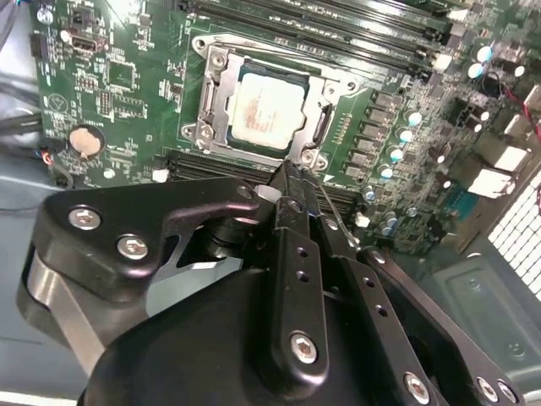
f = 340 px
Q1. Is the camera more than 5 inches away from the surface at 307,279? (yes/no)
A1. no

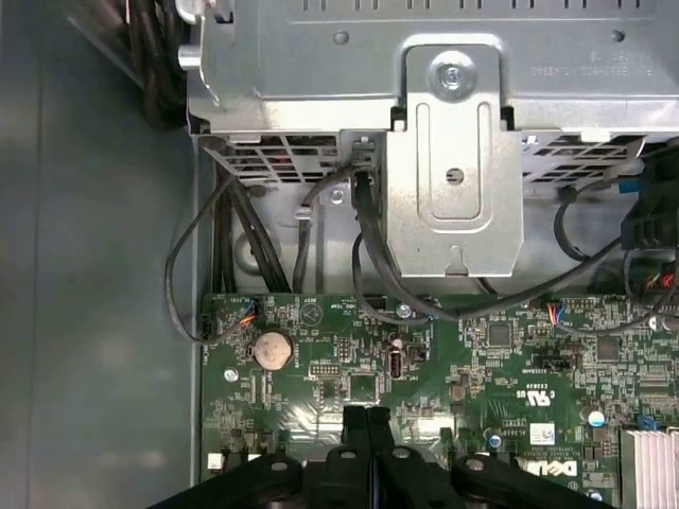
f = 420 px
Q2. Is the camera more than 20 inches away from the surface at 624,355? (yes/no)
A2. no

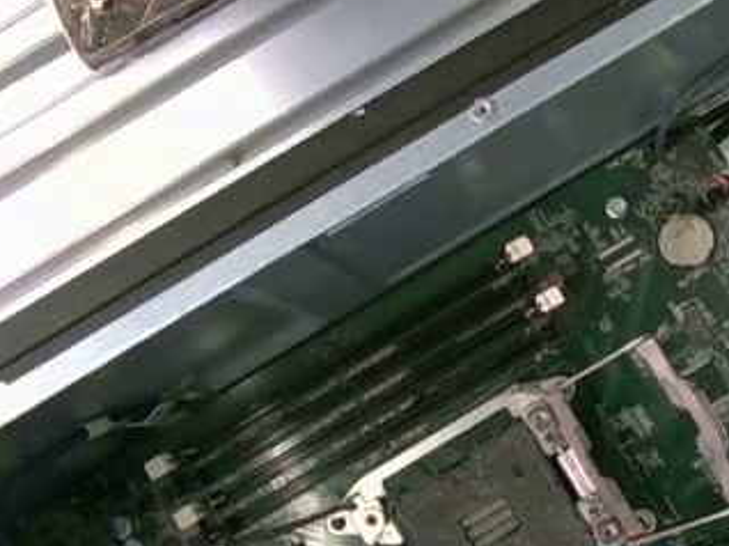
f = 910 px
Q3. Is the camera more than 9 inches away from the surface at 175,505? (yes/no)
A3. yes

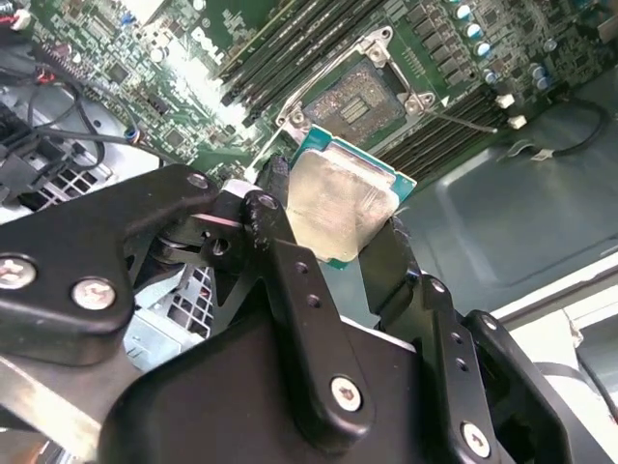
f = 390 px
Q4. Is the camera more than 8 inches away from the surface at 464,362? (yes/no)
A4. no

